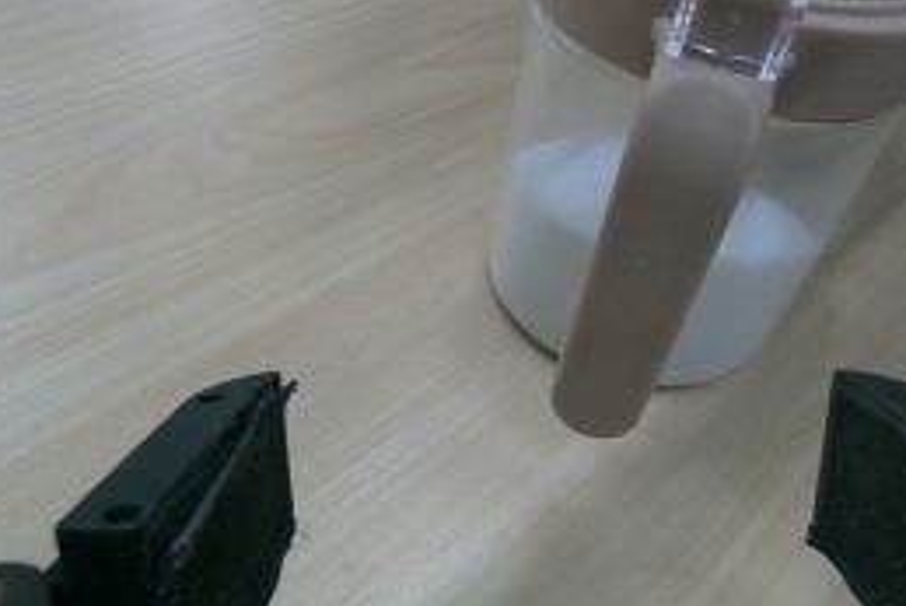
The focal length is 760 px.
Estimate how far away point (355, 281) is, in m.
0.197
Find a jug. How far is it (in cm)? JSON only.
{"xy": [725, 68], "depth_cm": 10.7}
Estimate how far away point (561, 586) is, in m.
0.150
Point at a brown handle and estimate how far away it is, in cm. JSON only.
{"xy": [704, 113], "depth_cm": 10.6}
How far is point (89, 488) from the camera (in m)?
0.149
